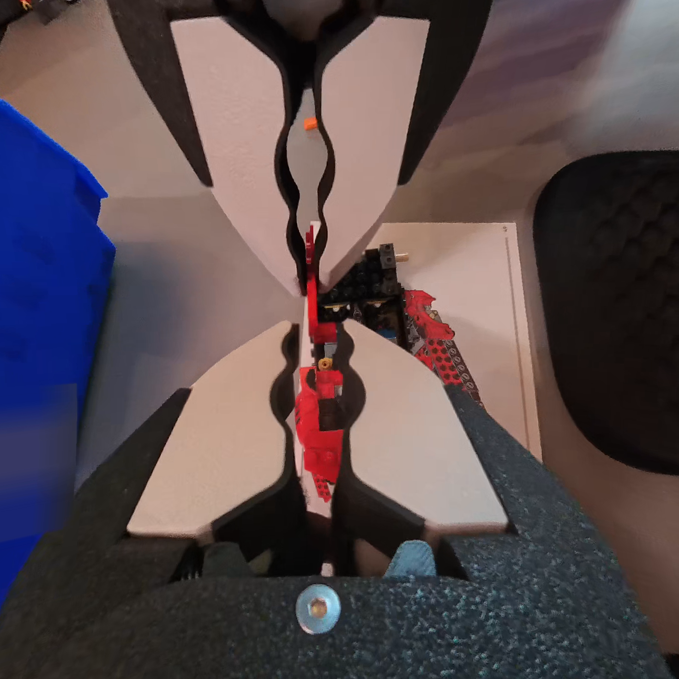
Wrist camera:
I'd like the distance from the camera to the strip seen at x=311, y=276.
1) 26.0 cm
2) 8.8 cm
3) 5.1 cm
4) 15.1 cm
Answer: 4
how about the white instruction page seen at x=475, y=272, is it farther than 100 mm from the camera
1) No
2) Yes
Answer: 2
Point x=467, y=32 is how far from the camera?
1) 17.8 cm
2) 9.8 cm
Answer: 2
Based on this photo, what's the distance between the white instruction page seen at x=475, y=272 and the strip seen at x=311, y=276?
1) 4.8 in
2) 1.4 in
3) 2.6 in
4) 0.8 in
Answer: 1
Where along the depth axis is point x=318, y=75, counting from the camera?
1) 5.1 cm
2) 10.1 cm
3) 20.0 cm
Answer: 2
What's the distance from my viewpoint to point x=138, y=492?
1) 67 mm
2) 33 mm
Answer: 1
